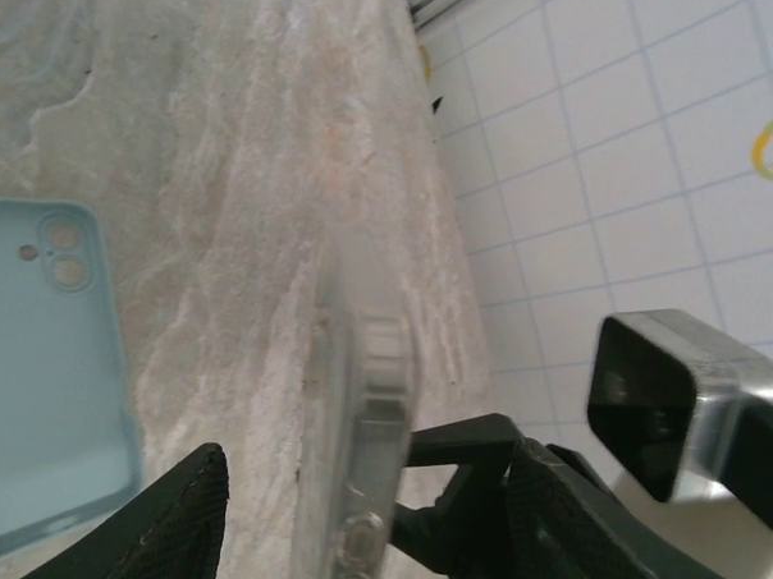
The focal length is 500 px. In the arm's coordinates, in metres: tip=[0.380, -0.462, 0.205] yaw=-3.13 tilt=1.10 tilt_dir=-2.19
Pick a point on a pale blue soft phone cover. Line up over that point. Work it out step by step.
Pale blue soft phone cover: at (46, 433)
Where the gripper would land: (34, 465)
Error right in the image ~ 0.002 m
Error up in the image ~ 0.014 m
Image right, in the arm's axes = (cos(yaw), sin(yaw)) = (cos(-3.13), sin(-3.13)) = (-1.000, -0.012)
Image up, in the arm's axes = (-sin(yaw), cos(yaw)) = (0.012, -1.000)
Move = error right * image right + error up * image up = 0.002 * (-1.000, -0.012) + 0.014 * (0.012, -1.000) = (-0.002, -0.014) m
Target = tip + move = (0.380, -0.462) + (-0.002, -0.014) = (0.378, -0.476) m
Distance to move = sqrt((-0.002)**2 + (-0.014)**2) = 0.014 m
Lined up already (within 0.02 m)? 0.014 < 0.02, so yes
